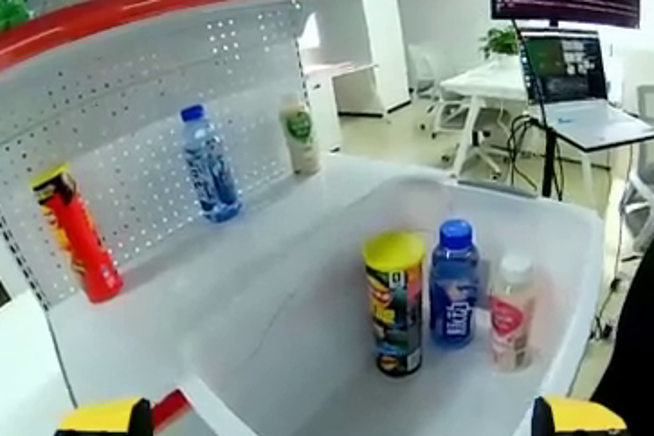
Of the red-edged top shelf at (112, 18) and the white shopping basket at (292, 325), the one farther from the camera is the white shopping basket.
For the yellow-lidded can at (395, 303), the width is 6.5 cm.
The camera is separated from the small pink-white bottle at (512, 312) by 41.9 cm.
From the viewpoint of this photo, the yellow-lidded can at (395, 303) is 42.8 cm away.
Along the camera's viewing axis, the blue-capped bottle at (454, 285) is 45.4 cm out.
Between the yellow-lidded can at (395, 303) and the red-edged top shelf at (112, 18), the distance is 42.6 cm.
